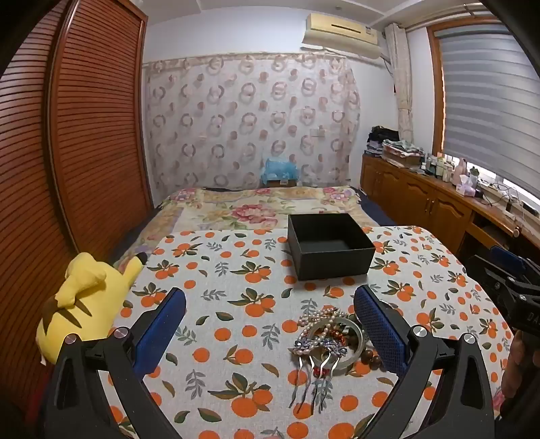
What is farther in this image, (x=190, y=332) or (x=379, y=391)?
(x=190, y=332)

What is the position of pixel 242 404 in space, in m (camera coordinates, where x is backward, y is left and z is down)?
(-0.158, 0.028, 0.182)

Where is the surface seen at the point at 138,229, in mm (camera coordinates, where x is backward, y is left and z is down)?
(-915, 672, -1)

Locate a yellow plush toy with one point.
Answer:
[84,304]

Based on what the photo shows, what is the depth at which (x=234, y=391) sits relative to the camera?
6.71 inches

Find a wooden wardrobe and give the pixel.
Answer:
(68,135)

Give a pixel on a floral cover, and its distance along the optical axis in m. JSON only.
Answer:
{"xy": [257, 206], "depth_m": 1.341}

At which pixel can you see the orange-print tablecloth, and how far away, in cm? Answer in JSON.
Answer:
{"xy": [236, 270], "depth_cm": 34.8}

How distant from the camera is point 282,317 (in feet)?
0.869

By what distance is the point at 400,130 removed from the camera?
172.0cm

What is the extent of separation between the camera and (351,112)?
6.199 ft

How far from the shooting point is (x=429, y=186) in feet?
4.018

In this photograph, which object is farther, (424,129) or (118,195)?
(424,129)

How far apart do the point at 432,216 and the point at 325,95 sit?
1.582 meters

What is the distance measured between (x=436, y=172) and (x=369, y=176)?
2.722ft

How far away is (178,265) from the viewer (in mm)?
354

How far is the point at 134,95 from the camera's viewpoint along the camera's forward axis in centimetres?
85.3

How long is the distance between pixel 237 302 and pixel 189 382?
13.8cm

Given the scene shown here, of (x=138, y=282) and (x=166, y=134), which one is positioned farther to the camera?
(x=166, y=134)

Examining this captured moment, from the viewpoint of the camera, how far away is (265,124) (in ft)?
6.391

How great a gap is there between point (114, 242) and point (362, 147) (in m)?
2.488

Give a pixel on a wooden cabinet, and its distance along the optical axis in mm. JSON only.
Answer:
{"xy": [439, 203], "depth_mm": 1136}
